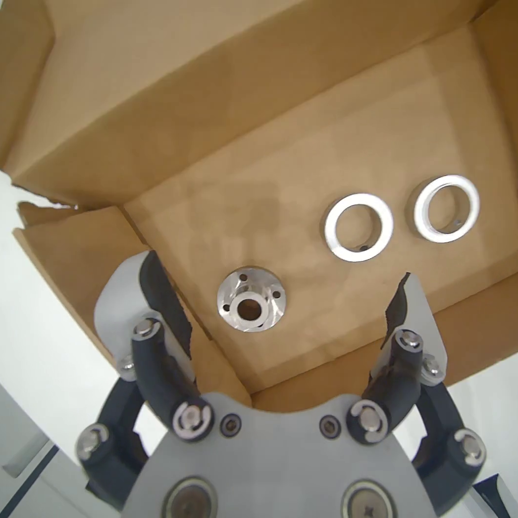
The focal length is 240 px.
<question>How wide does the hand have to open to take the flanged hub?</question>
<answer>55 millimeters</answer>
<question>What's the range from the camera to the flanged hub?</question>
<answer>187 millimeters</answer>
